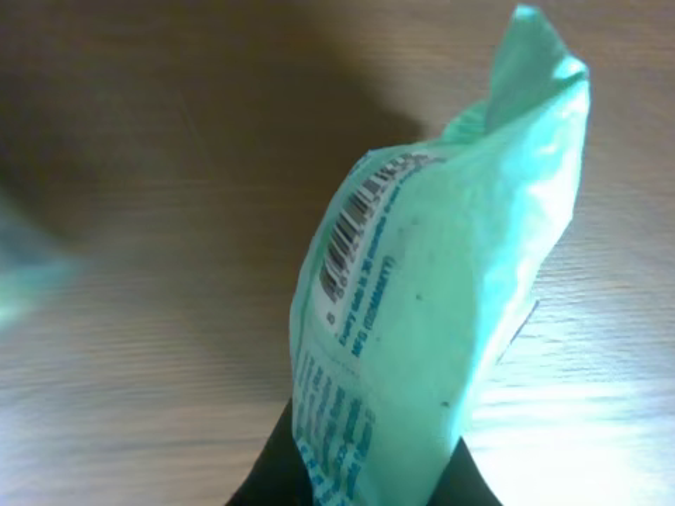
Prompt: Verify: the spot at pixel [391, 83] has smaller depth from the camera than the spot at pixel [168, 423].
Response: yes

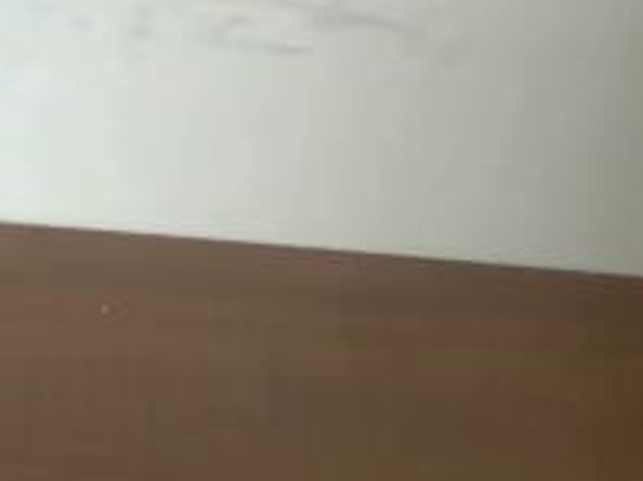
Prompt: Verify: the spot at pixel [539, 462] has smaller depth from the camera than the spot at pixel [628, 41].
Response: yes

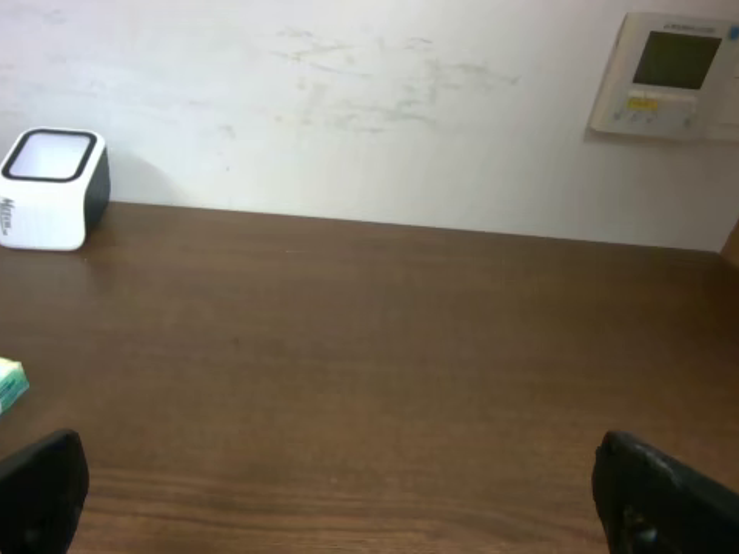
Prompt: Verify: the spot at pixel [274, 183] has smaller depth from the camera than the spot at pixel [160, 246].
Response: no

